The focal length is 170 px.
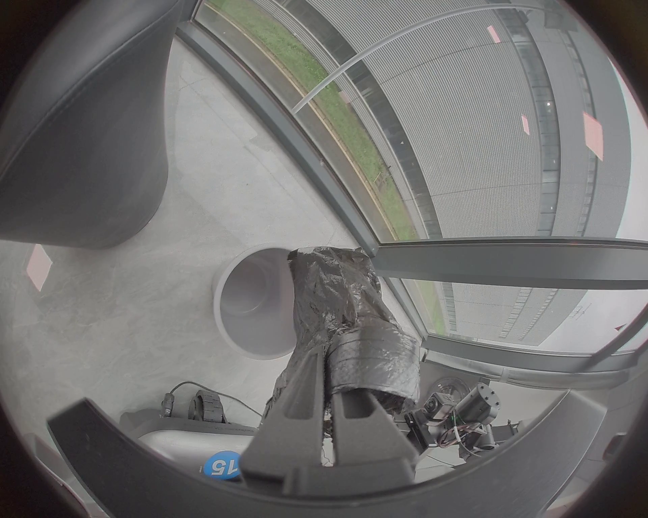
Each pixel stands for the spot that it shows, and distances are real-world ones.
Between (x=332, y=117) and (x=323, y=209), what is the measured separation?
0.35 metres

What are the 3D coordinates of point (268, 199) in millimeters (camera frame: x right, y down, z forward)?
(-181, -200, 544)

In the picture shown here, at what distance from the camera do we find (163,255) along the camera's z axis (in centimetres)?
34.8

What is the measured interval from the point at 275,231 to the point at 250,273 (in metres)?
0.16

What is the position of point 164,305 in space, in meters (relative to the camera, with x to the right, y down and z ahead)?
(-0.411, 0.117, 0.348)

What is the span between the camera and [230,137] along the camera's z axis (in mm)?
440

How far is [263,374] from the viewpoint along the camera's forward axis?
1.753ft

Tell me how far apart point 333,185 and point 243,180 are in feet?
1.14

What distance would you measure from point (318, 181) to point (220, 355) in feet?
2.27

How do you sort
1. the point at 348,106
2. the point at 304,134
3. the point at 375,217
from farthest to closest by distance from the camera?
the point at 375,217
the point at 304,134
the point at 348,106

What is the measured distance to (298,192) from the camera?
621 millimetres

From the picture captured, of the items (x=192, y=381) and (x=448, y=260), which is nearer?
(x=192, y=381)

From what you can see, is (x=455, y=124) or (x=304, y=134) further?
(x=304, y=134)

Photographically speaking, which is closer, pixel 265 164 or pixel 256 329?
pixel 256 329

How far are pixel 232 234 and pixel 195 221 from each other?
110mm

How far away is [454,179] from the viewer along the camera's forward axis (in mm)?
449

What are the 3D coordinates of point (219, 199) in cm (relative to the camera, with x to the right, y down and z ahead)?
(-29.6, -17.3, 44.1)

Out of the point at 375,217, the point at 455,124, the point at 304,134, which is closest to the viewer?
the point at 455,124

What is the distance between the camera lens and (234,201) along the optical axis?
470 mm

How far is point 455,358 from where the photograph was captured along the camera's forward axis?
1.51m

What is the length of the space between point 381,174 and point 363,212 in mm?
214

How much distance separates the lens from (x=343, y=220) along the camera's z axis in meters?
0.77

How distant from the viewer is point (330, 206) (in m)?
0.73
